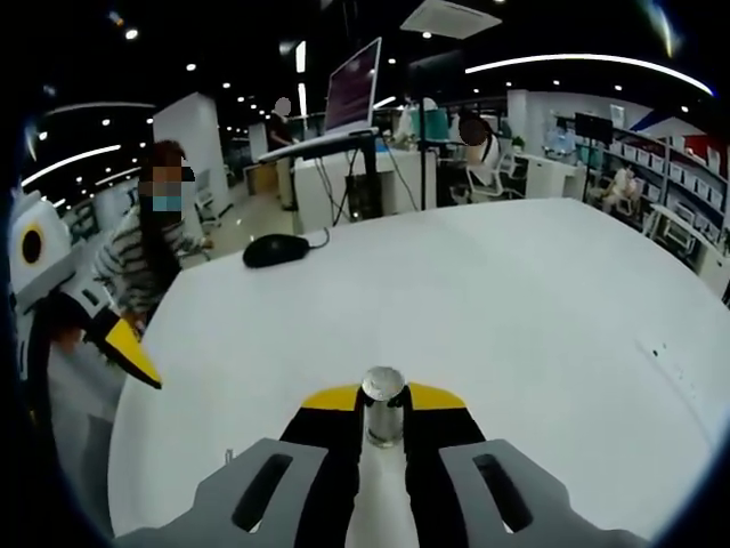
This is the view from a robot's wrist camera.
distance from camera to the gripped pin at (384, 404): 10 centimetres
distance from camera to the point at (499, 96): 387 centimetres
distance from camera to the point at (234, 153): 387 centimetres
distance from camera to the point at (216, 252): 235 centimetres
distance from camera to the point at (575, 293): 23 centimetres
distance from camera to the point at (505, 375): 16 centimetres
